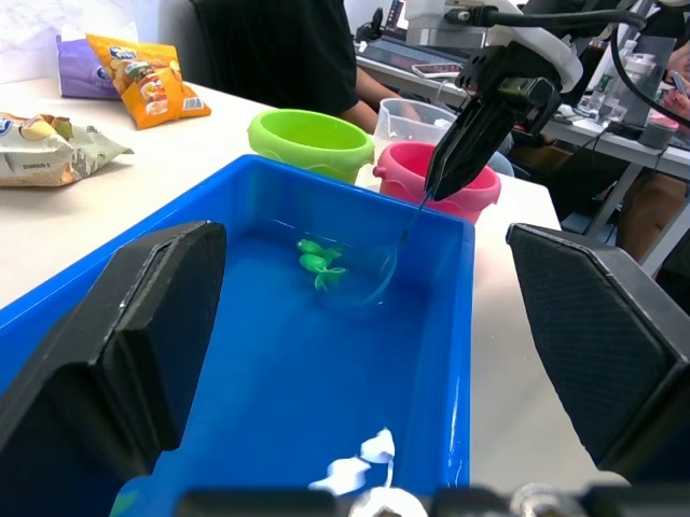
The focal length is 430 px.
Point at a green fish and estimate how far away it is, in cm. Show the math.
Pixel: (315, 264)
Edges: (299, 263), (337, 282)
Span in the image = sqrt((337 - 299)^2 + (282 - 263)^2) = 42 px
Real span: about 3.4 cm
Depth = focal length * real span / span in the image = 430 * 3.4 / 42 = 34.8 cm
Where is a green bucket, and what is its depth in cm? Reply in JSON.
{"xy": [298, 134], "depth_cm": 44.9}
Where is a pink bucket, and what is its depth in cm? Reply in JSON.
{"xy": [478, 196], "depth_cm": 32.2}
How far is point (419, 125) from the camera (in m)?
0.515
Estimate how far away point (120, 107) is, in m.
0.618
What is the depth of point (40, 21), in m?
0.625
